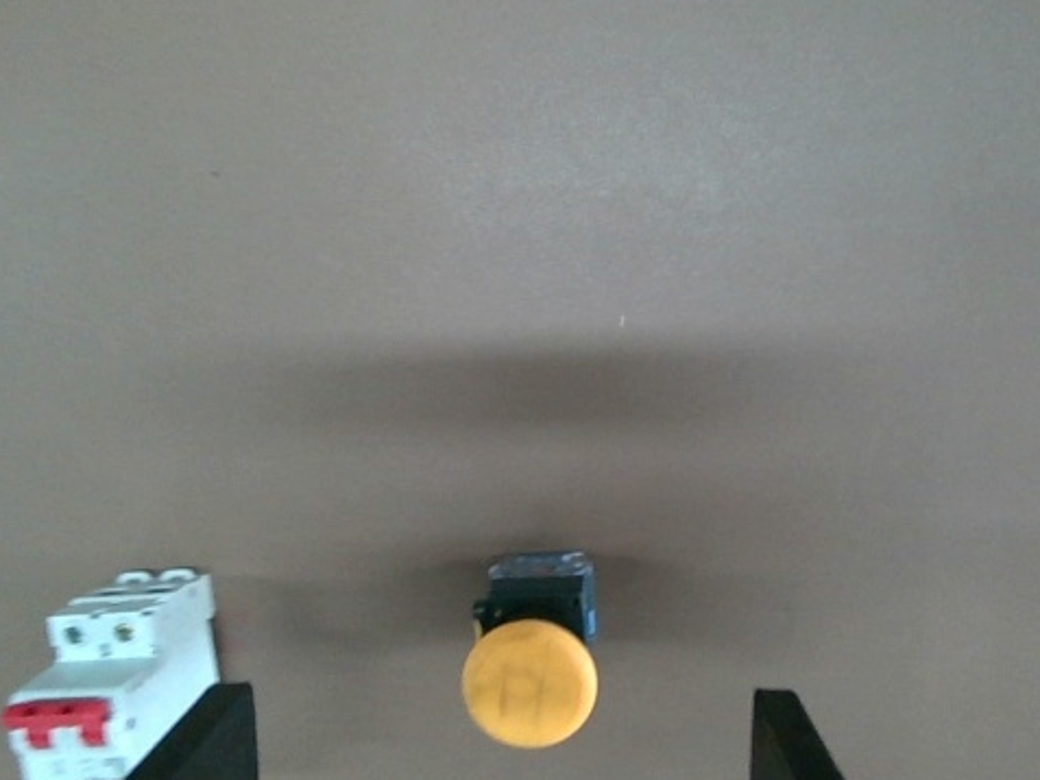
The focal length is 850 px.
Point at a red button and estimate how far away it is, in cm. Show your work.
Pixel: (35, 717)
Opposite edges: (5, 725), (105, 722)
Span in pixels = sqrt((105 - 5)**2 + (725 - 722)**2) = 100 px
Real span ~ 3.0 cm
Distance from the camera = focal length * real span / span in pixels = 850 * 3.0 / 100 = 25.5 cm
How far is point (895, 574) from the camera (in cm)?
31.5
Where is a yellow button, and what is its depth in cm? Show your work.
Pixel: (530, 674)
Opposite edges: (463, 683), (596, 683)
Span in pixels = 596 - 463 = 133 px
Real span ~ 3.9 cm
Distance from the camera = focal length * real span / span in pixels = 850 * 3.9 / 133 = 24.9 cm
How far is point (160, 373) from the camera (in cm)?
31.3
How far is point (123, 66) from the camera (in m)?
0.296
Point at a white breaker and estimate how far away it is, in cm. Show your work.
Pixel: (134, 641)
Opposite edges: (2, 713), (212, 649)
Span in pixels = sqrt((212 - 2)**2 + (713 - 649)**2) = 220 px
Real span ~ 7.2 cm
Distance from the camera = focal length * real span / span in pixels = 850 * 7.2 / 220 = 27.8 cm
